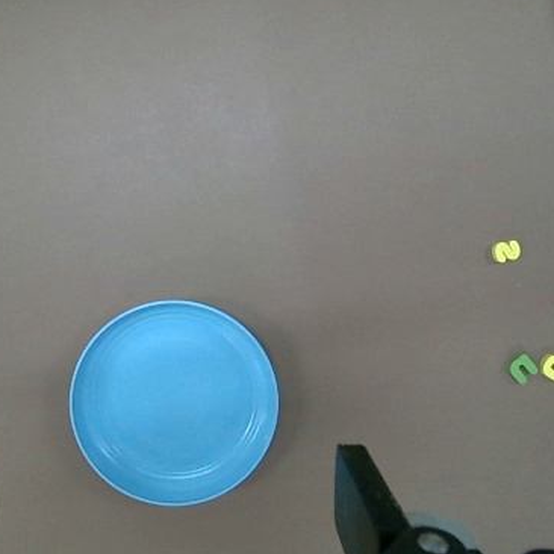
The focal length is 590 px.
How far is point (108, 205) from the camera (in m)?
0.57
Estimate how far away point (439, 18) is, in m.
0.57
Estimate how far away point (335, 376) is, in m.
0.58
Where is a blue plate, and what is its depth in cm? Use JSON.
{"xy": [174, 386], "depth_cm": 57.2}
